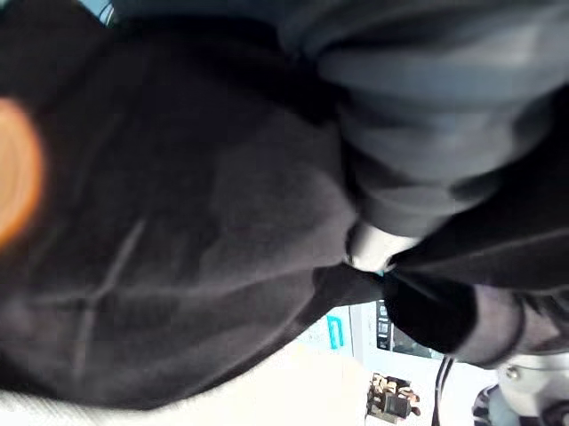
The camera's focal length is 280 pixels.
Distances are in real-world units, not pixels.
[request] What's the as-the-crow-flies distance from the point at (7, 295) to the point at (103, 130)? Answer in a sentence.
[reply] It comes to 5.2 cm.
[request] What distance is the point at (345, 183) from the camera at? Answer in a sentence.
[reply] It's about 7.9 cm away.
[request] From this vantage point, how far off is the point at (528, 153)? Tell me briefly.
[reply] Estimated at 7.4 cm.
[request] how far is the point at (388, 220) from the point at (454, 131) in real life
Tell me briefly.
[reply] Around 2.8 cm.
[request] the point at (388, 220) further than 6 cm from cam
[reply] yes
